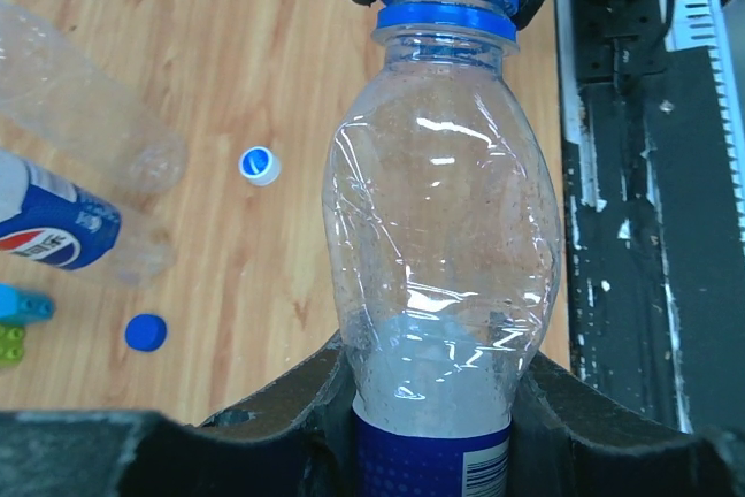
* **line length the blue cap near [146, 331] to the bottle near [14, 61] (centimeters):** 20.2
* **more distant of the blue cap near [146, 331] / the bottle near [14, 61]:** blue cap
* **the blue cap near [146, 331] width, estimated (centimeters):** 3.3
